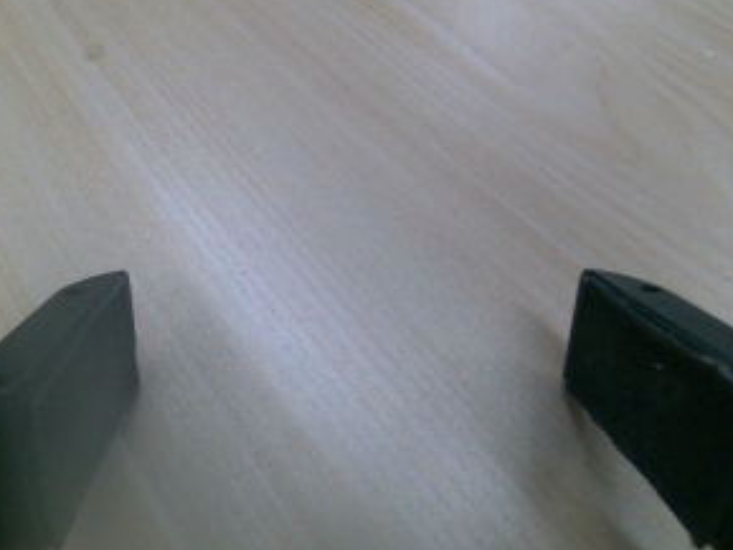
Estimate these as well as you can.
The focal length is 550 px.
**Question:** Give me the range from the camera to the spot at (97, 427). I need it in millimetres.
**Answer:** Estimated at 74 millimetres.

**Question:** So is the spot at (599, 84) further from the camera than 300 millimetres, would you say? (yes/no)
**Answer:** No

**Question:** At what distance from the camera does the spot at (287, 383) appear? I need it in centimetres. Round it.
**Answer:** Roughly 10 centimetres.

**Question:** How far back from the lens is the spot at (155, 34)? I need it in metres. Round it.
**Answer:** It's 0.14 metres away.

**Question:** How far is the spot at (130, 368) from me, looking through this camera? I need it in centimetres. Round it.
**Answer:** It's about 10 centimetres away.

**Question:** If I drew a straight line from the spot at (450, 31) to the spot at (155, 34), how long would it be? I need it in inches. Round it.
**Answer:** Straight line: 3 inches.

